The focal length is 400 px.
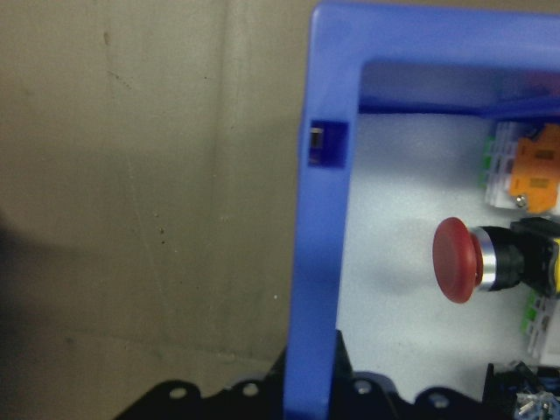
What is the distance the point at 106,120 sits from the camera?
23.0 centimetres

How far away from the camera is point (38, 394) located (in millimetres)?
271

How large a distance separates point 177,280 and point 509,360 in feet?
0.652

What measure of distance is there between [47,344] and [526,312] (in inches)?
11.50

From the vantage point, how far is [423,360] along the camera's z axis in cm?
23.5

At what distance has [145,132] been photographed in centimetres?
23.0

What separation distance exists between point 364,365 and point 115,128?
0.199 m

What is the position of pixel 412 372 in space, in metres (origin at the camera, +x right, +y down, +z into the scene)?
(0.076, 0.095, 0.237)

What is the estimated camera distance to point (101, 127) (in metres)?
0.231

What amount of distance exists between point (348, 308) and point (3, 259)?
0.216m

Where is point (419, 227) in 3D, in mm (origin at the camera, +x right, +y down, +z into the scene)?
(74, 10, 222)

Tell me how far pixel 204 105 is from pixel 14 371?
0.219 meters

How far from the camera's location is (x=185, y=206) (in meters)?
0.236

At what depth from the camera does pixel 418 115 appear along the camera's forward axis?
0.211m

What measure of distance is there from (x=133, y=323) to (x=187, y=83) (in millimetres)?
150

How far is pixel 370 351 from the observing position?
0.236m

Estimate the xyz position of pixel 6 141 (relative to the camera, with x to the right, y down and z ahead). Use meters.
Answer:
(-0.164, -0.040, 0.238)

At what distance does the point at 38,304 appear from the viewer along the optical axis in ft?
0.844
